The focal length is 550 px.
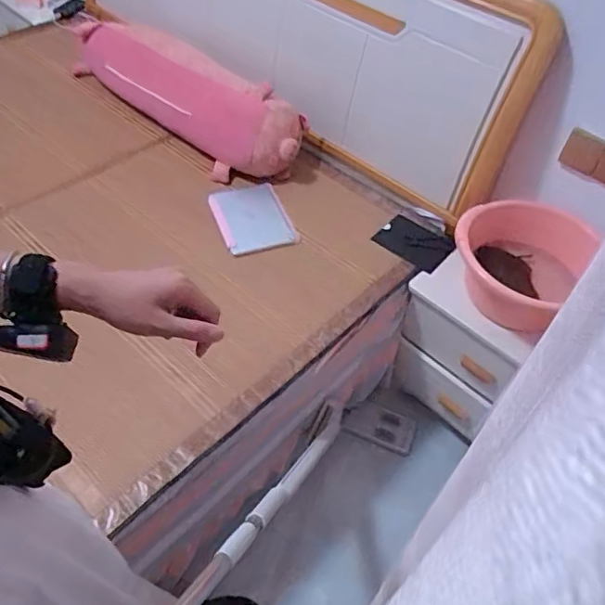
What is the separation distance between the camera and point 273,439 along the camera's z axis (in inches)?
49.63

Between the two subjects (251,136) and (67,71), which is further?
(67,71)

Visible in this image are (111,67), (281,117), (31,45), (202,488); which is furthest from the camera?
(31,45)

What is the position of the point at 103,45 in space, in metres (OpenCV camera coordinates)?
(-0.656, -0.848, 1.810)

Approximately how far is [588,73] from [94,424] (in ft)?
3.858

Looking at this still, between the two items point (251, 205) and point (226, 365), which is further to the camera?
point (251, 205)

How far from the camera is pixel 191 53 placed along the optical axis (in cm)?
174.6

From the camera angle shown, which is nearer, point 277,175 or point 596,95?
point 596,95

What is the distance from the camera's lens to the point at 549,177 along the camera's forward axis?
1342 mm

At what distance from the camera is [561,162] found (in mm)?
1288

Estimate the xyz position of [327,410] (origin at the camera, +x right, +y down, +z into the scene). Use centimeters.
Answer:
(6.0, 26.5, 134.5)

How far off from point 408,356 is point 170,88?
1062mm

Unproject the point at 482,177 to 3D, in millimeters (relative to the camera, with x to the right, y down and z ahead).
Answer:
(491, -340, 1495)

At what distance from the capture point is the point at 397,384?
1556mm

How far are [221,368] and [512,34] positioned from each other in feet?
3.055

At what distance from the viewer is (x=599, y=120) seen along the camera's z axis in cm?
115.6

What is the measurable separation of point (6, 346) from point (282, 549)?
1.079m

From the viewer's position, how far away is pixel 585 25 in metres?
1.007

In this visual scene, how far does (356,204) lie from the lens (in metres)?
1.518

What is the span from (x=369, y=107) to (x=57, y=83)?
109.1 cm

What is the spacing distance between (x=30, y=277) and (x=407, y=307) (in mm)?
1042

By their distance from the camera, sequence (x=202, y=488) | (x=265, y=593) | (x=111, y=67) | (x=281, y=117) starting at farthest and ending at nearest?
(x=111, y=67)
(x=281, y=117)
(x=265, y=593)
(x=202, y=488)

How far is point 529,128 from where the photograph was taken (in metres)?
1.303
